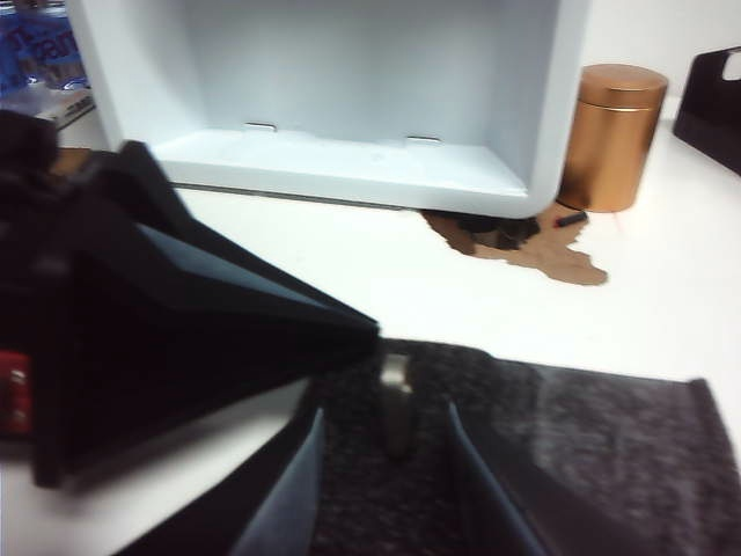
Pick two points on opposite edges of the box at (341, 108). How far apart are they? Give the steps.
True size ≈ 24.1 cm
Edges: (100, 108), (572, 108)
Size in pixels = 572 - 100 = 472 px
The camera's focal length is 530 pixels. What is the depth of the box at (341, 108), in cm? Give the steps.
Depth = focal length * true size / size in pixels = 530 * 24.1 / 472 = 27.1 cm
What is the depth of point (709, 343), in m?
0.20
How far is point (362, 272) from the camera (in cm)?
23.9
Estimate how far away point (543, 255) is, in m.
0.24
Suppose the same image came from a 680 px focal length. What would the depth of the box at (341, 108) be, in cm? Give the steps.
Depth = focal length * true size / size in pixels = 680 * 24.1 / 472 = 34.7 cm
